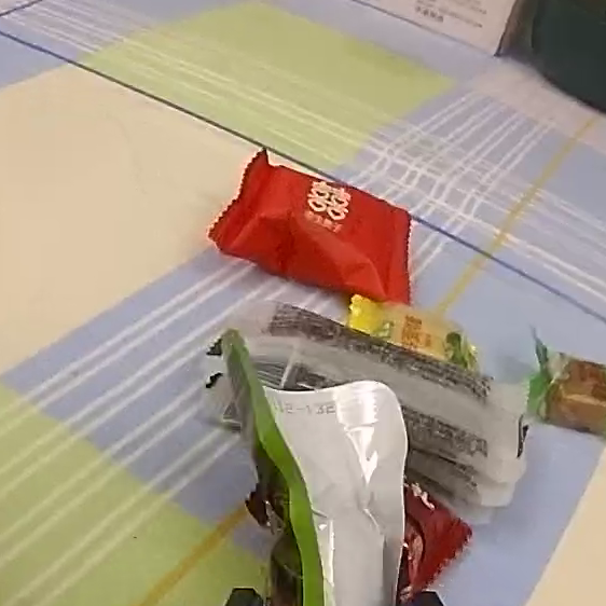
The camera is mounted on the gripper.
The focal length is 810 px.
A vertical partition drawn in the image halfway between the red packet at pixel <315, 229> and the green-wrapped candy at pixel <584, 393> splits the picture in two. Which part holds the red packet at pixel <315, 229>: right or left?
=> left
Which direction of camera yaw, left or right, would bring the green-wrapped candy at pixel <584, 393> closer to the middle of the image?
=> right
When handing tools across in bottom-to-top image order, which of the red packet at pixel <315, 229> or the green-wrapped candy at pixel <584, 393> passes over first?
=> the green-wrapped candy
